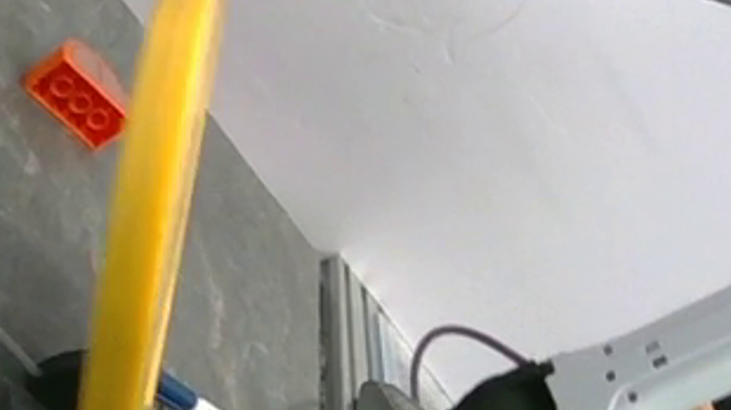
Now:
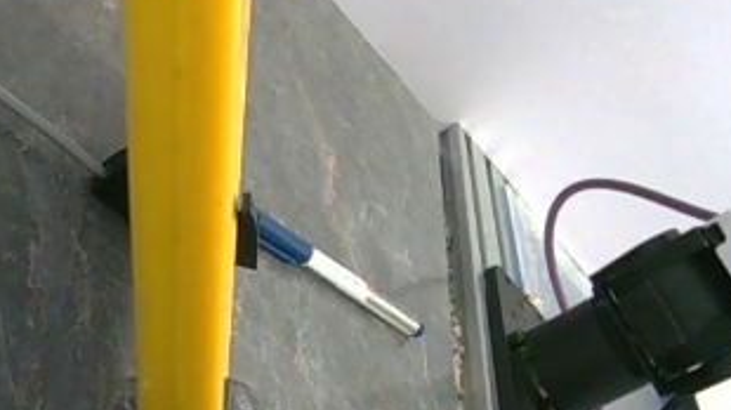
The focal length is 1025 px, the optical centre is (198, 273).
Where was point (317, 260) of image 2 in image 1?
[201, 407]
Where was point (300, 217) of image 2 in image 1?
[188, 365]
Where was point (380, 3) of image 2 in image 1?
[273, 144]
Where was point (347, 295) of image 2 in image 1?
out of view
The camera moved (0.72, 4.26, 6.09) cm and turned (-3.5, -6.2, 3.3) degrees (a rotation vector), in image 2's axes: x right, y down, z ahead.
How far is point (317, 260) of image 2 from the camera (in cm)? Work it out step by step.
Match in image 1: (201, 407)
Lens distortion: small
Without the rotation = (201, 407) rotated by (3.5, 6.2, -3.3) degrees = (318, 341)
Parallax in y = 341 − 260 = 81 px
Pixels from centre = 341 − 273 = 68 px
Depth = (focal length × move down − pixels from centre × move ahead) / parallax = (1025 × 4.26 − 68 × 6.09) / 81 = (4366.5 − 414.12) / 81 = 3952.38 / 81 = 48.8 cm
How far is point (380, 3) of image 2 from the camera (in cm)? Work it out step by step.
Match in image 1: (273, 144)
Lens distortion: small
Without the rotation = (273, 144) rotated by (3.5, 6.2, -3.3) degrees = (378, 70)
Parallax in y = 70 − 3 = 67 px
Pixels from centre = 70 − 273 = -203 px
Depth = (focal length × move down − pixels from centre × move ahead) / parallax = (1025 × 4.26 − (-203) × 6.09) / 67 = (4366.5 − (-1236.27)) / 67 = 5602.77 / 67 = 83.6 cm
